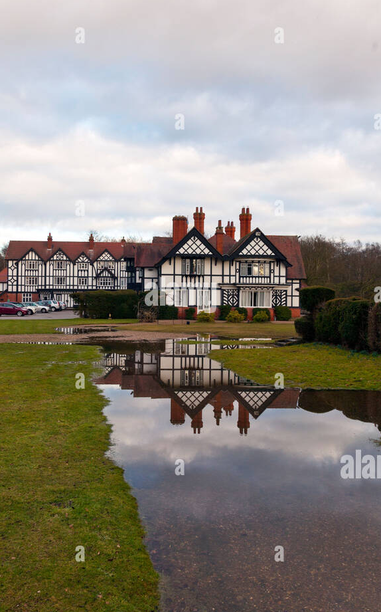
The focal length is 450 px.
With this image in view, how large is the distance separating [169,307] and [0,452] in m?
35.6

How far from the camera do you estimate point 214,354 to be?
17.9 m

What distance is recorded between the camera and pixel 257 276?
44929mm

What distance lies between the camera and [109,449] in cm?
653

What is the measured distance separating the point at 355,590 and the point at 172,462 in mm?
3076

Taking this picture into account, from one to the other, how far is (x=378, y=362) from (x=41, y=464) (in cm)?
1251

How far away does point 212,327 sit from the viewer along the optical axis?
34.7 meters

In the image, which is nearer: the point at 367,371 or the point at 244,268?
the point at 367,371

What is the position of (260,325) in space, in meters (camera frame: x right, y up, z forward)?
(5.76, -1.69, 37.41)

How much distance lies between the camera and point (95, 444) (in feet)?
21.9

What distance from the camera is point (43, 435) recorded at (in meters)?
6.95

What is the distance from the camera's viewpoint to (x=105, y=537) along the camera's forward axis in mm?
4088

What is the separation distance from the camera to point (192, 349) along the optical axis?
1947 centimetres

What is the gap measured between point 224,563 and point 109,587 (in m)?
0.98

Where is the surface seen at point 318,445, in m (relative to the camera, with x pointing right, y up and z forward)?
(1.99, -2.17, 6.96)

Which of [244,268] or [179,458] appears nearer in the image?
[179,458]

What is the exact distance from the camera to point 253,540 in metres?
4.10

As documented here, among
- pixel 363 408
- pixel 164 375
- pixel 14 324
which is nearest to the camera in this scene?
pixel 363 408

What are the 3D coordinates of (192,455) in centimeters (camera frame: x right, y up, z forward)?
(3, -214, 636)

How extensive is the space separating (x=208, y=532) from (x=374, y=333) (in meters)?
14.4

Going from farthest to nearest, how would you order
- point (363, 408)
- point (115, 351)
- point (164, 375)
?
point (115, 351) > point (164, 375) > point (363, 408)

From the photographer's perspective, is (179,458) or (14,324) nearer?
(179,458)

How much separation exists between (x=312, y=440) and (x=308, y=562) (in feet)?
11.5
